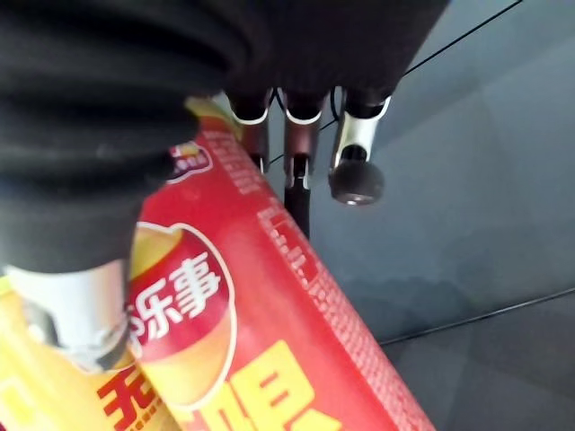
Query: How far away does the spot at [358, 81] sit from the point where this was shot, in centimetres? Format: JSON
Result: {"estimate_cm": 7.6}
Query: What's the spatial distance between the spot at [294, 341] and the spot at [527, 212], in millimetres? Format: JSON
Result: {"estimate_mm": 346}
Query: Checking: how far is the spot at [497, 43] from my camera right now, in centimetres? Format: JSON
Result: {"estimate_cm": 26.8}
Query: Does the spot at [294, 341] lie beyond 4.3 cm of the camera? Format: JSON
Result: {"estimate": true}
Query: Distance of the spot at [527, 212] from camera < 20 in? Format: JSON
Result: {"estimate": true}
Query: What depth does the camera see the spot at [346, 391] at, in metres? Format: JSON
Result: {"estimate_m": 0.083}
